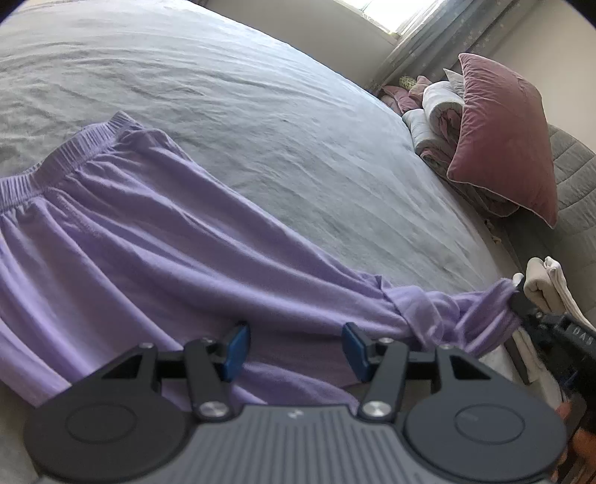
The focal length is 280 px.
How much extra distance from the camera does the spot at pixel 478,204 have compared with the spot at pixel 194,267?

0.674 metres

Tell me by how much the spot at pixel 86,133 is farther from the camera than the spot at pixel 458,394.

0.084 metres

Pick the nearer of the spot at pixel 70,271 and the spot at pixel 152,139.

The spot at pixel 70,271

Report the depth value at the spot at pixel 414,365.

0.088 metres

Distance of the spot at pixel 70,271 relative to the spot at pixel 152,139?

0.113 metres

